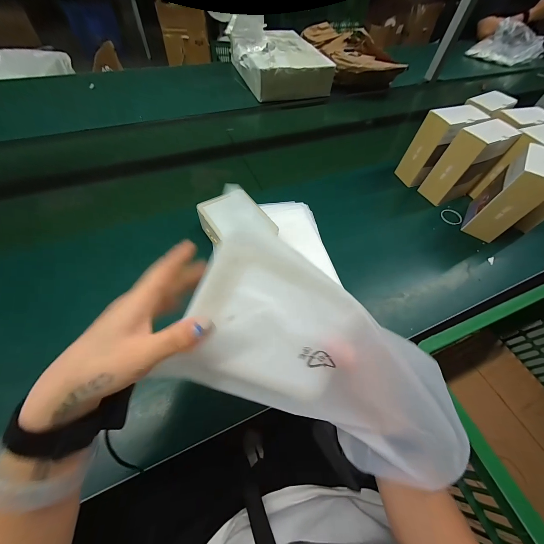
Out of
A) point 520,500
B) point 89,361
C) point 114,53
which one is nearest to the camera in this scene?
point 89,361

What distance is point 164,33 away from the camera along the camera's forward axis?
1.723 meters

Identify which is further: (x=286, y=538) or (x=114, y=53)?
(x=114, y=53)

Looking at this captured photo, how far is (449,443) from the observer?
0.222m

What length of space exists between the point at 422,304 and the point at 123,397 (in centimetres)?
49.5

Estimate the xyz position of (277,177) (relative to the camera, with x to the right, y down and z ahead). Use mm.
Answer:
(14, -252, 655)

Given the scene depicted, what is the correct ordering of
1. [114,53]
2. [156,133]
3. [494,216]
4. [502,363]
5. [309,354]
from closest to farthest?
[309,354], [494,216], [502,363], [156,133], [114,53]

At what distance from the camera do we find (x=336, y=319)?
0.216m

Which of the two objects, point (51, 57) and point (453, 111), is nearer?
point (453, 111)

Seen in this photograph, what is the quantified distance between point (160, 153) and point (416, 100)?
3.574ft

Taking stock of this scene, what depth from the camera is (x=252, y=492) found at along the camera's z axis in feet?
1.235

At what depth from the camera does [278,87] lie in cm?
80.0

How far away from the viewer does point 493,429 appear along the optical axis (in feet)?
1.773

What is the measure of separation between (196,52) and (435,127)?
82.60 inches

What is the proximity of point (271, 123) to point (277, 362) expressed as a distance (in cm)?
87.0

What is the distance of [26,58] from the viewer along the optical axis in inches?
43.34

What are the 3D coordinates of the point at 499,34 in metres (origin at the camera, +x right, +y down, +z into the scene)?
(1.142, -1.196, 1.236)

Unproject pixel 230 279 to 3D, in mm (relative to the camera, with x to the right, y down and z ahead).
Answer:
(-33, 6, 199)

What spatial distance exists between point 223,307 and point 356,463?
0.210m

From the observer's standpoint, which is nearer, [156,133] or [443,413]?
[443,413]

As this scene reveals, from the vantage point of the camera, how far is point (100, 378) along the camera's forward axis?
16.5 cm

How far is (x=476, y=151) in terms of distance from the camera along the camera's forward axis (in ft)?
1.618

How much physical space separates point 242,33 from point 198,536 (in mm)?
1329
